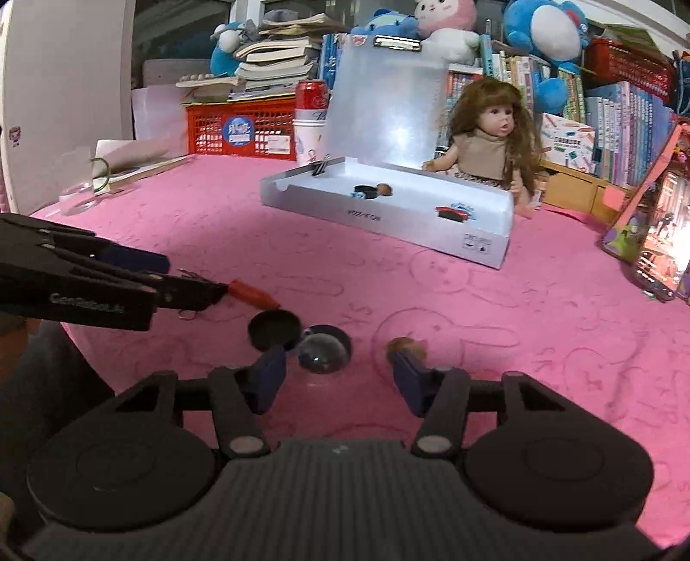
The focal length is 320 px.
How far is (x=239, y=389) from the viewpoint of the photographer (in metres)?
0.079

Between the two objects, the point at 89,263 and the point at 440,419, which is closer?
the point at 440,419

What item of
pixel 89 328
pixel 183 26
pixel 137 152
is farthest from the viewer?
pixel 183 26

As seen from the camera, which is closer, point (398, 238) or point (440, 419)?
point (440, 419)

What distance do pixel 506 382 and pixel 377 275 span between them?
0.192 metres

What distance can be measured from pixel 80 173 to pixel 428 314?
0.556 metres

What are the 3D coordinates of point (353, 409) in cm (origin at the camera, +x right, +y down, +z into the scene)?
(0.6, 6.9, 15.5)

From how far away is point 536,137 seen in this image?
1.498 ft

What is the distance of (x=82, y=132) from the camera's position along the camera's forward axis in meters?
0.481

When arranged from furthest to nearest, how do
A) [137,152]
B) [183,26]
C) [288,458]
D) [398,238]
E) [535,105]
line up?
[183,26] > [137,152] > [535,105] > [398,238] > [288,458]

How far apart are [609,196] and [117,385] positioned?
63.1cm

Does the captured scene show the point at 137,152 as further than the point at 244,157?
No

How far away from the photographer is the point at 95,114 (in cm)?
49.5

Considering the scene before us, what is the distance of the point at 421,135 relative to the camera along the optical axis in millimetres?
549

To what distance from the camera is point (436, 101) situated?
21.00 inches

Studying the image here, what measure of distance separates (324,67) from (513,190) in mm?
463

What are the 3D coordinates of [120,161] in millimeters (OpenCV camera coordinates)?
(-465, -239, 526)

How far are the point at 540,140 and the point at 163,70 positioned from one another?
91.5 centimetres

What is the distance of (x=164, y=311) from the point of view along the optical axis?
0.691 feet

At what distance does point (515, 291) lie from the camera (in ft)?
0.860

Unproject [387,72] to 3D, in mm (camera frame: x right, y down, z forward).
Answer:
(93, -407, 551)

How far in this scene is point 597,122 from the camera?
43.0 centimetres

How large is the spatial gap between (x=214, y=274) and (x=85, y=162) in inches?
15.19
